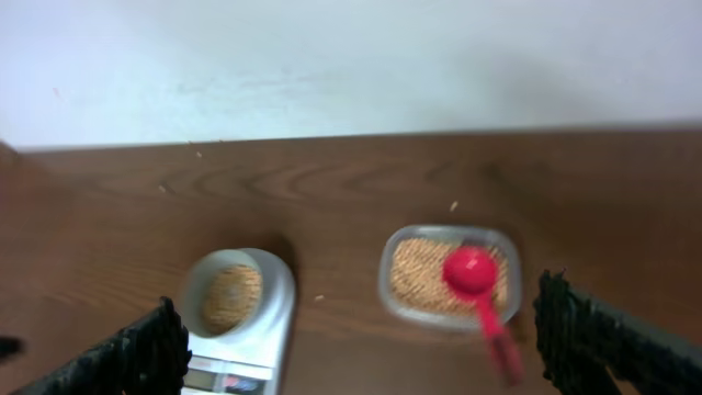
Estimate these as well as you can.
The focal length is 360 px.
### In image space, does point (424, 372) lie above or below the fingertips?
below

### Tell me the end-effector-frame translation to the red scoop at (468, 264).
right by 0.149 meters; down by 0.191 meters; forward by 0.295 meters

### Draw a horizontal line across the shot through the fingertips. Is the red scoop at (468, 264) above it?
yes

